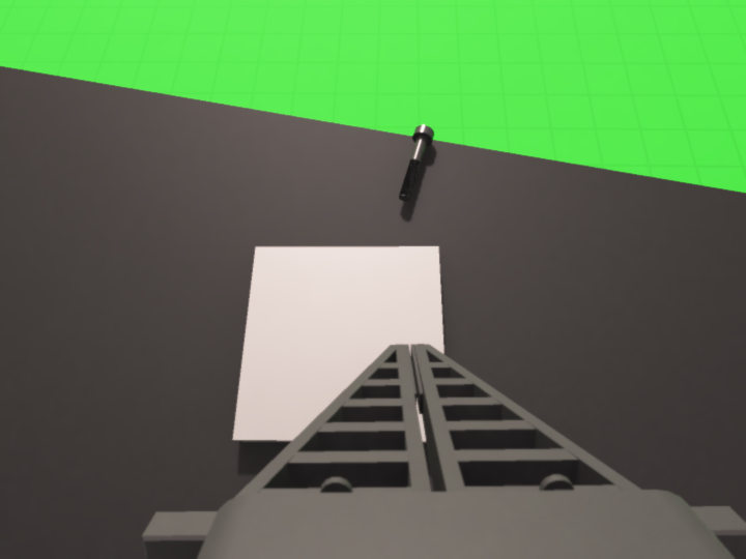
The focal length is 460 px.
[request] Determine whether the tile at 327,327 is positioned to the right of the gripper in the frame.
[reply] No.
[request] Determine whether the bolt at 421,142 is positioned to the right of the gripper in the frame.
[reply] Yes.
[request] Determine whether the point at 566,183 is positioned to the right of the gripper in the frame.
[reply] Yes.
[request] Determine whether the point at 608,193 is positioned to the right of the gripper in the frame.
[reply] Yes.
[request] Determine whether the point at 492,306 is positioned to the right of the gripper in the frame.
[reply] Yes.
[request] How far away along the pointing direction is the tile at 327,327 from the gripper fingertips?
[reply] 55 mm.
